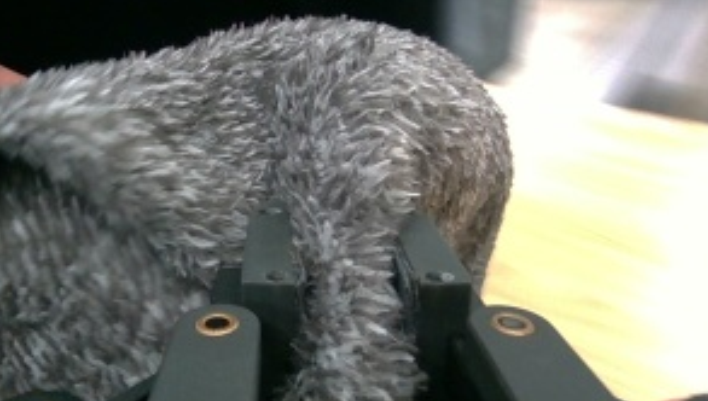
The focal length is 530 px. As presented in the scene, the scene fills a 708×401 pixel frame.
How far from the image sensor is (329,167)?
0.10m

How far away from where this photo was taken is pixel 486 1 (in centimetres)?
171.6

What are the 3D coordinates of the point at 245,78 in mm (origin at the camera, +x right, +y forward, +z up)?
(-27, 126, 30)

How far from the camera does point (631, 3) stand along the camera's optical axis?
8.726ft

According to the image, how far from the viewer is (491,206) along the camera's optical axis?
141 mm

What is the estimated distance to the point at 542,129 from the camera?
1.564ft

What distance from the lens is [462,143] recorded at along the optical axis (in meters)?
0.12

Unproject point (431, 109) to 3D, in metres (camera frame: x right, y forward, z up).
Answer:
(0.016, 0.115, 0.019)

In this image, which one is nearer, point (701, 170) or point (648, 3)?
point (701, 170)

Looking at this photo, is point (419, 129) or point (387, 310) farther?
point (419, 129)

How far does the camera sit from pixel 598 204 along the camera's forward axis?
384 mm

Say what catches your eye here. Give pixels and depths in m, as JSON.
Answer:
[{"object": "grey furry cloth", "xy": [204, 211], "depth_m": 0.100}]

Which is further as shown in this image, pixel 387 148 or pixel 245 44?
pixel 245 44

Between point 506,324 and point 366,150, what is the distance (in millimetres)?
38

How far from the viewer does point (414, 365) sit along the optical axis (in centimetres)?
7.8

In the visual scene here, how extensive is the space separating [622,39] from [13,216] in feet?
8.30

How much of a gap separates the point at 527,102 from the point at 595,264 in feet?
0.76

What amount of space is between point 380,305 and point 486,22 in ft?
5.96
